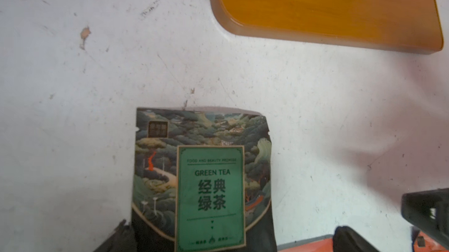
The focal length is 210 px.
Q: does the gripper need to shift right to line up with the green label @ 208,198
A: no
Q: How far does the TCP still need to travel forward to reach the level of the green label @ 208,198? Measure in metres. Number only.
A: 0.019
